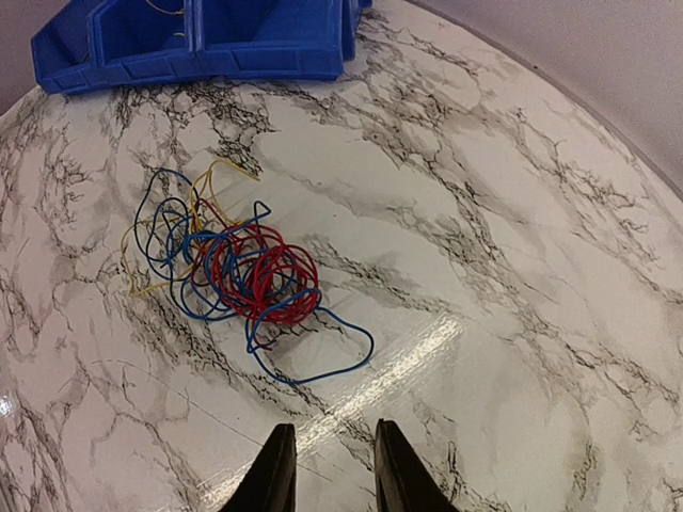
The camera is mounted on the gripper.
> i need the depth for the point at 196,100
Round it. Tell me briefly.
The point at 196,100 has a depth from the camera of 37 cm.
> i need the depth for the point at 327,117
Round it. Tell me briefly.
The point at 327,117 has a depth from the camera of 33 cm.
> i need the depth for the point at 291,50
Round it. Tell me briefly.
The point at 291,50 has a depth from the camera of 31 cm.
